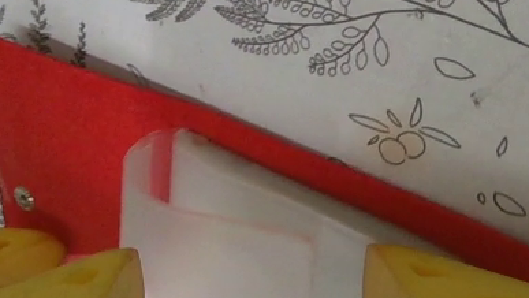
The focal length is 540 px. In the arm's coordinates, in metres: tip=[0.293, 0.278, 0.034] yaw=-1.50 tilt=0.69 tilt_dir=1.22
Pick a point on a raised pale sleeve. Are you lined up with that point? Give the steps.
Raised pale sleeve: pixel (230, 289)
Where the gripper would land if lowered straight down: (297, 239)
Error right in the picture ≈ -0.017 m
Error up in the picture ≈ -0.017 m
Picture right, in the arm's axes = (cos(yaw), sin(yaw)) = (cos(-1.50), sin(-1.50)) = (0.071, -0.997)
Picture up, in the arm's axes = (-sin(yaw), cos(yaw)) = (0.997, 0.071)
Move = error right × picture right + error up × picture up = -0.017 × (0.071, -0.997) + (-0.017) × (0.997, 0.071) = (-0.018, 0.016) m
Goal = tip + move = (0.293, 0.278) + (-0.018, 0.016) = (0.275, 0.294) m
Length of the move = √((-0.018)² + 0.016²) = 0.024 m
Lined up (within 0.02 m)? 0.024 ≥ 0.02, so no
